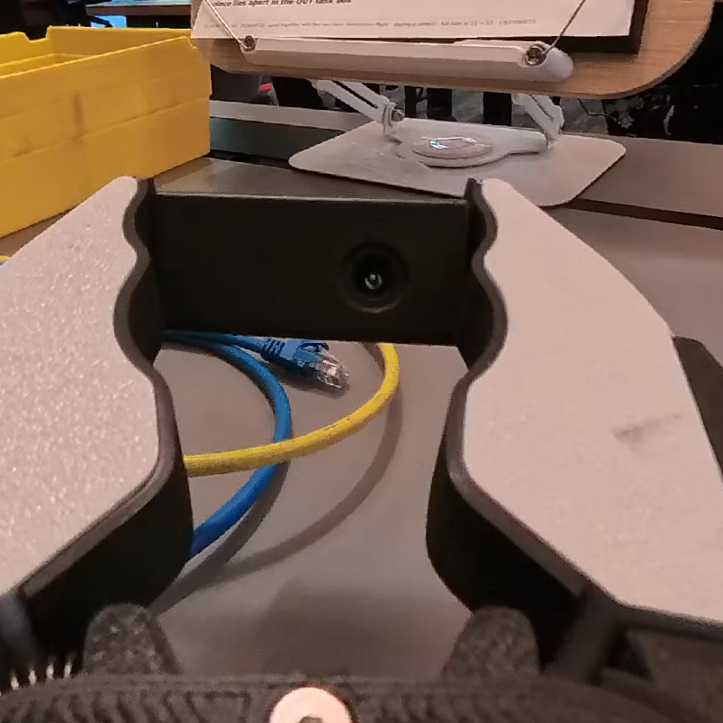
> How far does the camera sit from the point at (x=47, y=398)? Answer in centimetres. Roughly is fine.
8
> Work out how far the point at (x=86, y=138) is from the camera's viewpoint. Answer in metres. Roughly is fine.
0.47
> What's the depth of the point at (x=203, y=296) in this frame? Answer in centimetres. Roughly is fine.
12
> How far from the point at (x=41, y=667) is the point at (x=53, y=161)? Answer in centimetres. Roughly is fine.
46
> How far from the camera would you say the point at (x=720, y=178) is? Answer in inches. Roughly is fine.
19
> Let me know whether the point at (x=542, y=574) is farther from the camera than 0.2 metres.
No
